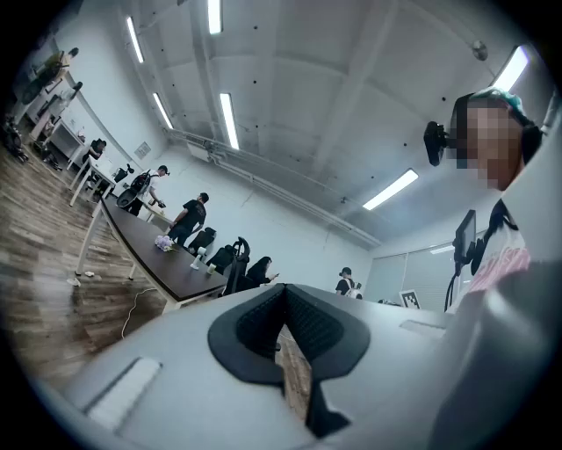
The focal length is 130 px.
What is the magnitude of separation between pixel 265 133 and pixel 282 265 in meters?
3.351

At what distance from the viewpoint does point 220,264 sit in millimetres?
2621

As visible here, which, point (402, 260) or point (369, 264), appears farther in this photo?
point (369, 264)

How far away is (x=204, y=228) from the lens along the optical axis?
320.7 centimetres

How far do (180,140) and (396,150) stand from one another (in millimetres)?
6698

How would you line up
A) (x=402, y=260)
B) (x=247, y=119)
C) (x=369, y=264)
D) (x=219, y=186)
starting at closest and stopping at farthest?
1. (x=402, y=260)
2. (x=247, y=119)
3. (x=369, y=264)
4. (x=219, y=186)

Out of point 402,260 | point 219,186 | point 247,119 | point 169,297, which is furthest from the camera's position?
point 219,186

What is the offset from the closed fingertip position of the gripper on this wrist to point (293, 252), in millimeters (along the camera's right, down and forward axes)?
(247, 758, 3157)

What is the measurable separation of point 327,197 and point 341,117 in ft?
7.326

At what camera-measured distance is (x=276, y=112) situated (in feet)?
8.000

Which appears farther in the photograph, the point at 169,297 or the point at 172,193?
the point at 172,193

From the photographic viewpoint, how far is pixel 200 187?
11.912 feet

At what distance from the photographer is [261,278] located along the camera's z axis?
7.644 ft

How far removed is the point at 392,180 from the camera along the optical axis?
2550 mm

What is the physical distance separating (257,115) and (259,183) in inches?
66.12

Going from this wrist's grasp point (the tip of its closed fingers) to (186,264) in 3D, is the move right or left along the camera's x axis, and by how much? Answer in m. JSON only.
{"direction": "left", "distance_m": 0.774}

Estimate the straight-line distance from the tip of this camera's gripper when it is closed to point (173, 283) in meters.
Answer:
0.734

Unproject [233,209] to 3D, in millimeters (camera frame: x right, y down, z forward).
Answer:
(-1384, -297, 3502)

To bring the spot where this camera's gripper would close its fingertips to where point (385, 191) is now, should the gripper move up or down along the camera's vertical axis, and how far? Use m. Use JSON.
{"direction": "up", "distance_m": 0.547}

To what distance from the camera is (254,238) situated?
3277 millimetres

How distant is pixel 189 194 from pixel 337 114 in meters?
4.336

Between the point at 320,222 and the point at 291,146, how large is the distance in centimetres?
219.5

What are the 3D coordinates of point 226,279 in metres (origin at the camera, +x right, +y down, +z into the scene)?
(-0.567, 0.589, 1.208)

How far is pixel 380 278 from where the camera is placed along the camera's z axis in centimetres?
260.6

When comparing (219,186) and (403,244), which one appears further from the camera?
(219,186)

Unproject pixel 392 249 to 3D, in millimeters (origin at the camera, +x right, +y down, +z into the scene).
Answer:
(2663, 703, 2660)

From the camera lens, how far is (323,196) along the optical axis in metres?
3.870
